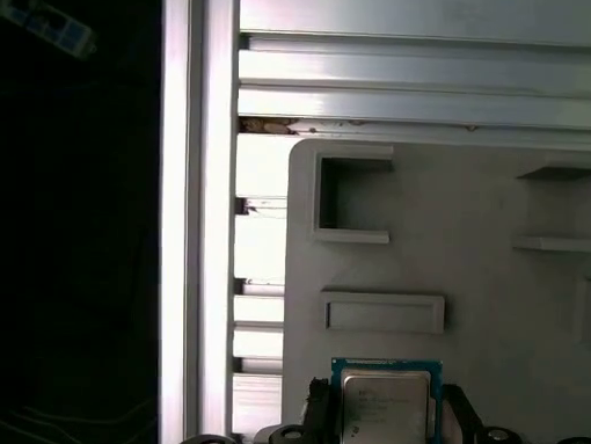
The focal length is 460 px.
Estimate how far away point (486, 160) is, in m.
0.218
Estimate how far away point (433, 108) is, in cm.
22.5
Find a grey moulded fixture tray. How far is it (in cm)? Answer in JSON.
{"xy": [349, 176], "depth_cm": 21.9}
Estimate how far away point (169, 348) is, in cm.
23.0
